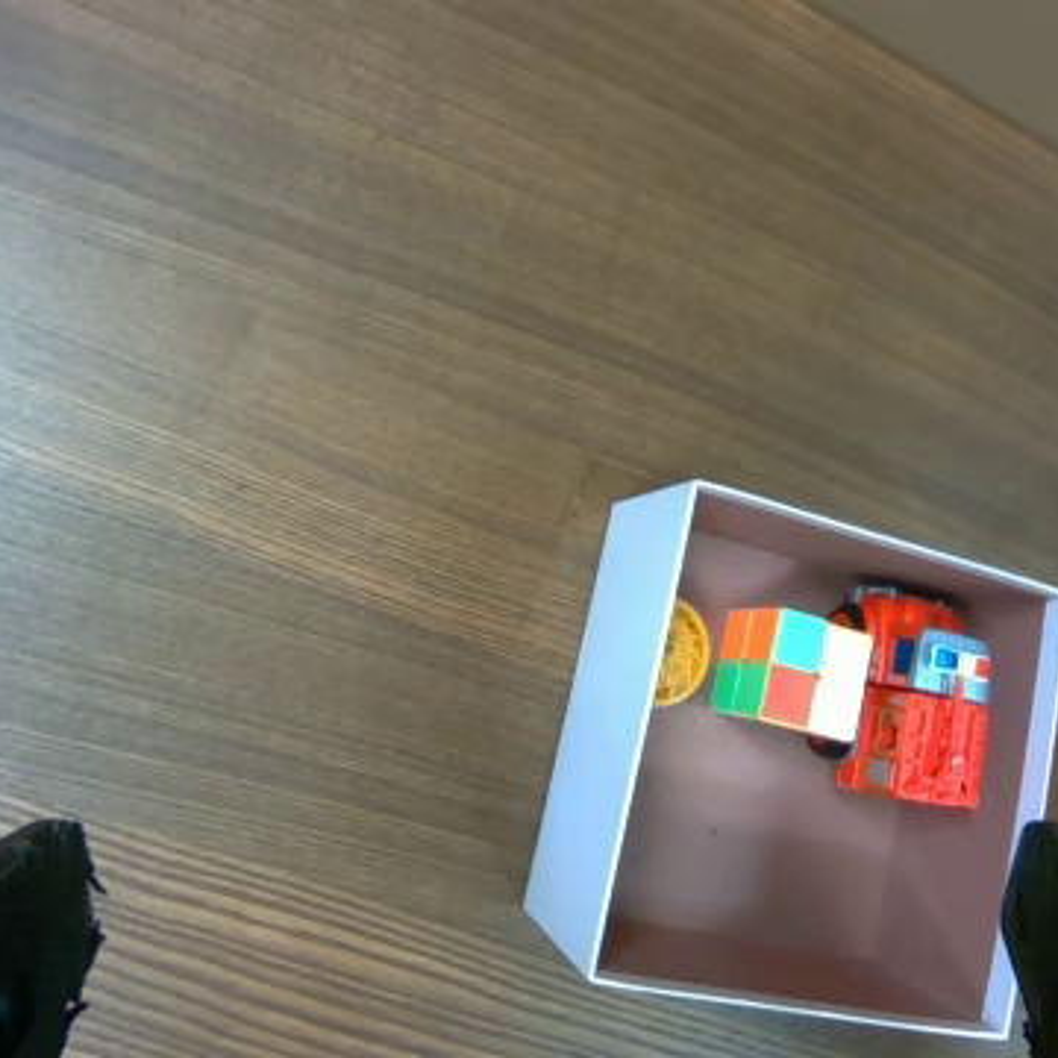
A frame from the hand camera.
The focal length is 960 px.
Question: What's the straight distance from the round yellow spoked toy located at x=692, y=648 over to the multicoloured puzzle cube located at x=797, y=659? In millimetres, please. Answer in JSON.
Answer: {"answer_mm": 52}

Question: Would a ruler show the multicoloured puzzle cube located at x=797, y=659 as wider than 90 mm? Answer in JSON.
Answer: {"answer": false}

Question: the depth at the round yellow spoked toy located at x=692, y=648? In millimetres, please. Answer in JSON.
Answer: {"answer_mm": 449}

